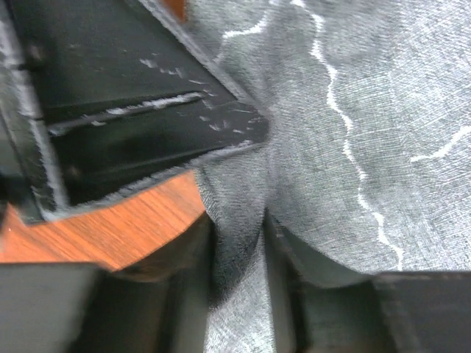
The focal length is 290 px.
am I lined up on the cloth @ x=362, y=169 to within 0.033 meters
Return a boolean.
false
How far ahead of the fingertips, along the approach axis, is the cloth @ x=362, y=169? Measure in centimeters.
0.5 centimeters.
